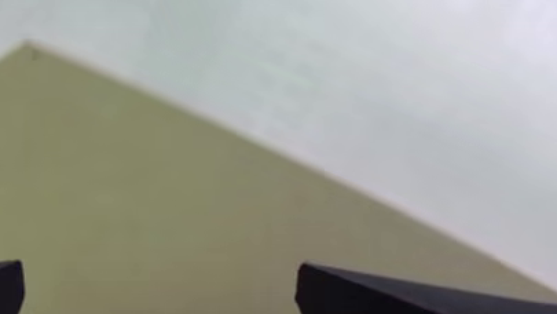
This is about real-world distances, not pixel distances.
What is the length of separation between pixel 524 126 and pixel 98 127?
458 mm

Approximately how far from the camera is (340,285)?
93mm

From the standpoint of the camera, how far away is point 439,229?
53.9cm

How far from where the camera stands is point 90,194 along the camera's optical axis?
30.8 cm

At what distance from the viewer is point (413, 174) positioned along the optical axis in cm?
53.0

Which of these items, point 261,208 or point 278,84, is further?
point 278,84

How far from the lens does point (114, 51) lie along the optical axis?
0.45m

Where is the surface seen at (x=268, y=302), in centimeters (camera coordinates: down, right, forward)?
(9.8, -0.4, 31.3)

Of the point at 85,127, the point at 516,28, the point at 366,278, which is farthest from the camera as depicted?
the point at 516,28

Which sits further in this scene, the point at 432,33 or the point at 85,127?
the point at 432,33

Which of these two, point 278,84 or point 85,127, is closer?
point 85,127

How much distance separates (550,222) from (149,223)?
53.4 centimetres

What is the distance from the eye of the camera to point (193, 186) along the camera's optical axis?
375mm

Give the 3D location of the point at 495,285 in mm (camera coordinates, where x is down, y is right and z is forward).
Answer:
(146, 262, 503)

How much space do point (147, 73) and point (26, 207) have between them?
0.23 meters

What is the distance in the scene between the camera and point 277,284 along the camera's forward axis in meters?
0.33

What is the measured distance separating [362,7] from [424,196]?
0.23 meters

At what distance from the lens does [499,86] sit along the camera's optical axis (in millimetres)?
478

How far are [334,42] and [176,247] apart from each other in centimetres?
25.4

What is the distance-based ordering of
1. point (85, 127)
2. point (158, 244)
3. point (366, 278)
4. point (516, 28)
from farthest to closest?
1. point (516, 28)
2. point (85, 127)
3. point (158, 244)
4. point (366, 278)

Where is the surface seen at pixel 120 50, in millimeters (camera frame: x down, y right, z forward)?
(-107, -155, 447)

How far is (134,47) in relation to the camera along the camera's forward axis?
44.6cm

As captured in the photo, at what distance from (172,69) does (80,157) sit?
16.0cm
